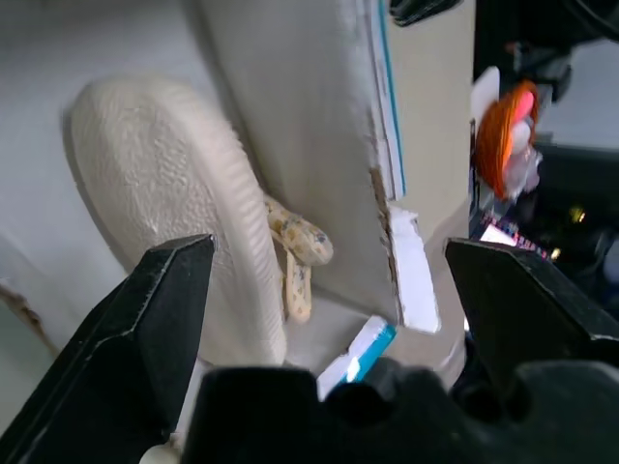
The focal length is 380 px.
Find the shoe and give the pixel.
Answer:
(163, 193)

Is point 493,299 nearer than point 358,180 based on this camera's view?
Yes

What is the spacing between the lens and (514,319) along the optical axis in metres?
0.07

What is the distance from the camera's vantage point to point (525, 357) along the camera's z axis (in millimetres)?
69

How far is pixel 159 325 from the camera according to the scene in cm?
6.5

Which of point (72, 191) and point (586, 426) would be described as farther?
point (72, 191)

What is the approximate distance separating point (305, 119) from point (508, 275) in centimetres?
12.3

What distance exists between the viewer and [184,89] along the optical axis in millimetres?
140

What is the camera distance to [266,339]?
169 millimetres

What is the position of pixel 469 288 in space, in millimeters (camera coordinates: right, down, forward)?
(39, 14, 92)

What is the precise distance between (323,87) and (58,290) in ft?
0.45

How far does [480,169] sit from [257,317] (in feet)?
1.79

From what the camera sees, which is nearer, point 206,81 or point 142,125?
point 142,125

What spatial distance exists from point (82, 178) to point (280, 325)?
0.346 feet

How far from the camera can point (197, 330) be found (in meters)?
0.09

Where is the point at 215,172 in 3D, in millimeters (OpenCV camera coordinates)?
(-31, -21, 132)

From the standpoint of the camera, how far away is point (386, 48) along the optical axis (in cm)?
14.1

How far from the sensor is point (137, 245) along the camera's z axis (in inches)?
6.15
